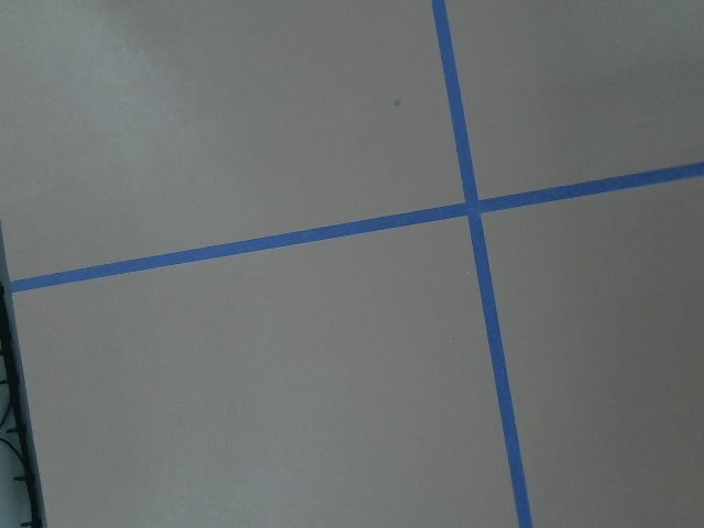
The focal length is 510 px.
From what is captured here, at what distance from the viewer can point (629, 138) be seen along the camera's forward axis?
1.243 ft

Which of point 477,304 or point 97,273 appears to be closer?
point 477,304

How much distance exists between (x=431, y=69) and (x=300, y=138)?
0.12 m

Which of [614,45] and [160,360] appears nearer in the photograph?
[614,45]

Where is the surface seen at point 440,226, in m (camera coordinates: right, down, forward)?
(0.069, -0.031, 0.396)

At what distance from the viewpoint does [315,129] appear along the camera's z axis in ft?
1.34

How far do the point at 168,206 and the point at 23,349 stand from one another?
18.0cm

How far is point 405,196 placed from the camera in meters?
0.40

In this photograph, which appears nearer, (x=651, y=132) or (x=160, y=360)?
(x=651, y=132)

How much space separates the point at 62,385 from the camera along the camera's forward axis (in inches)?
17.16

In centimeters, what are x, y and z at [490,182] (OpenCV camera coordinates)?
(10.6, -6.5, 39.2)

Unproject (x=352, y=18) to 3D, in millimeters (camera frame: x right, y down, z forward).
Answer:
(0, -196, 403)

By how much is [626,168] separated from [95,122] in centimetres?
42.6

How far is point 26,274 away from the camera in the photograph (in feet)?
1.44

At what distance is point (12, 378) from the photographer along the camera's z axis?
443 millimetres

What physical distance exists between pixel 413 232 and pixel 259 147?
0.465 feet

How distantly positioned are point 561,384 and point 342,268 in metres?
0.19

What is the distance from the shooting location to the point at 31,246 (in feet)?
1.44

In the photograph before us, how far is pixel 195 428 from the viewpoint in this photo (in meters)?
0.42

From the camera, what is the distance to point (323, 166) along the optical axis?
0.41 meters

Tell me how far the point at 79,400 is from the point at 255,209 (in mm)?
224
